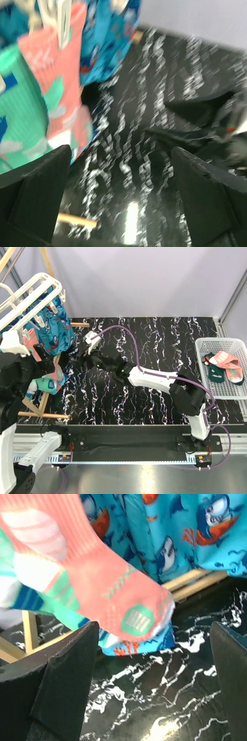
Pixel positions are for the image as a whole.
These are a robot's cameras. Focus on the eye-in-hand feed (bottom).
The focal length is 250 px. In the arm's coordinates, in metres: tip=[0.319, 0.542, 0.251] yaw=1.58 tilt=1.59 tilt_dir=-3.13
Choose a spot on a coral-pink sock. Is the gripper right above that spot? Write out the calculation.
Coral-pink sock: pixel (79, 551)
Going straight down, the gripper lands at: (191, 724)
Error right in the picture ≈ -0.076 m
Error up in the picture ≈ 0.105 m
Picture right, in the arm's axes = (cos(yaw), sin(yaw)) = (cos(1.58), sin(1.58)) = (-0.009, 1.000)
Picture up, in the arm's axes = (-sin(yaw), cos(yaw)) = (-1.000, -0.009)
Move = error right × picture right + error up × picture up = -0.076 × (-0.009, 1.000) + 0.105 × (-1.000, -0.009) = (-0.104, -0.077) m
Goal = tip + move = (0.319, 0.542) + (-0.104, -0.077) = (0.215, 0.465) m
Length of the move = √((-0.104)² + (-0.077)²) = 0.129 m
Lined up (within 0.02 m)? 0.129 ≥ 0.02, so no
